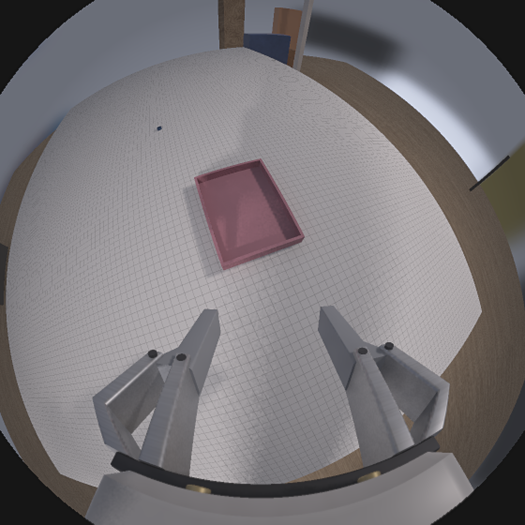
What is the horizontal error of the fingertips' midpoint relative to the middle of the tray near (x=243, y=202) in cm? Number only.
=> 13.5
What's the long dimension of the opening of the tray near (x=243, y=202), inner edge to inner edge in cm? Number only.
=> 12.4
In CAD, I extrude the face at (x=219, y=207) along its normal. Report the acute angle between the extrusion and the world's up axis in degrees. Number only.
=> 0
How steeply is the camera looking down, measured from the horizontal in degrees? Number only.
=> 72
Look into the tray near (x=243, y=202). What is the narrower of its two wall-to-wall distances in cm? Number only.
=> 8.9
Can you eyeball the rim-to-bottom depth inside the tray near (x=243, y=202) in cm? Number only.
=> 1.2
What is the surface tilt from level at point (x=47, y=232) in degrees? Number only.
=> 0
